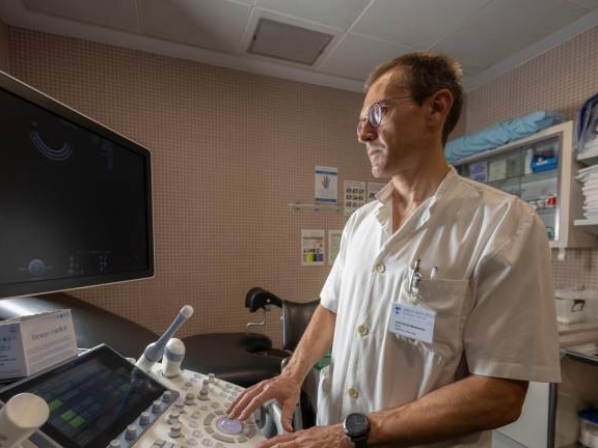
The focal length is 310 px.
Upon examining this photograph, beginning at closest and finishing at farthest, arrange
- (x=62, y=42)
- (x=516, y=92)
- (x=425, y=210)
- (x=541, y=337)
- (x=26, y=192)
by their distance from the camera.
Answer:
(x=26, y=192) → (x=541, y=337) → (x=425, y=210) → (x=62, y=42) → (x=516, y=92)

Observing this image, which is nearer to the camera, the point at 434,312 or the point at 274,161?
the point at 434,312

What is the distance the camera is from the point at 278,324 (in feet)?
8.07

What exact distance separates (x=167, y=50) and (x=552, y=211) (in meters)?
2.67

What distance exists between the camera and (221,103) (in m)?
2.27

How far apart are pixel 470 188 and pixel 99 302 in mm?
2122

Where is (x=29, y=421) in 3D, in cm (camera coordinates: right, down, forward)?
(-26, 19, 29)

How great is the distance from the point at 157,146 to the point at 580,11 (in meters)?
2.66

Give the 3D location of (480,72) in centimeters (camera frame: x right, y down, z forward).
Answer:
(141, -120, 258)

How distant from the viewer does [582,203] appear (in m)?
1.89

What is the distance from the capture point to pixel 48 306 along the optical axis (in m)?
0.99

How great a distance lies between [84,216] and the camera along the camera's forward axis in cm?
66

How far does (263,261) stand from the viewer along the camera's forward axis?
239 centimetres

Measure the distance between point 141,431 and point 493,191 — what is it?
1.00m

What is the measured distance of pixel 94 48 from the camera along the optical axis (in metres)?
1.92

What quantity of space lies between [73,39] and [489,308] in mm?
2545

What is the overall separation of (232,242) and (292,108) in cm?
116

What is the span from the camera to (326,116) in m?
2.62

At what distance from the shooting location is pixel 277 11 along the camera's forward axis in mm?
1789

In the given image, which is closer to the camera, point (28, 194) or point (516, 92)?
point (28, 194)

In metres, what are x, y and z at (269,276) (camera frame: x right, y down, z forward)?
(-0.24, 0.40, 2.40)

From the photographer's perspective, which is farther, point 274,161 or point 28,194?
point 274,161

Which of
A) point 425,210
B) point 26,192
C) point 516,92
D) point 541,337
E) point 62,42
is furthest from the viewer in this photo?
point 516,92
